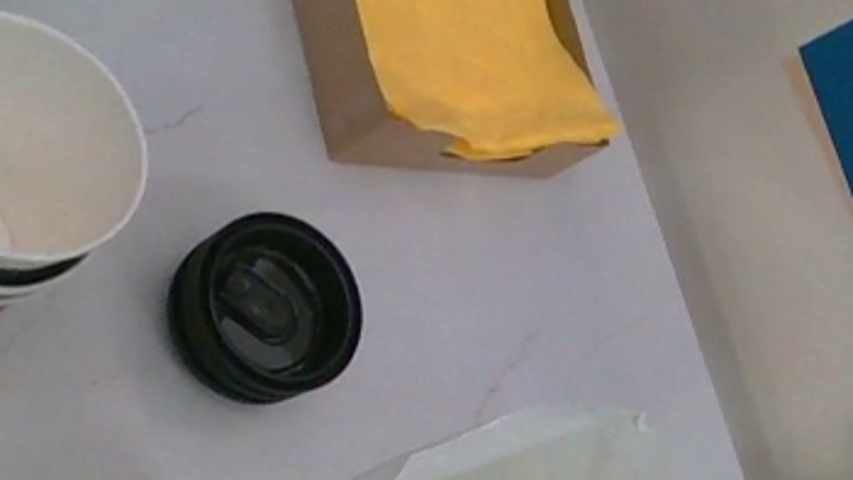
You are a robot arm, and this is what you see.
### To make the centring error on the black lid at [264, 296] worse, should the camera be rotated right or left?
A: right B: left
A

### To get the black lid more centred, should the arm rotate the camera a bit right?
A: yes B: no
B

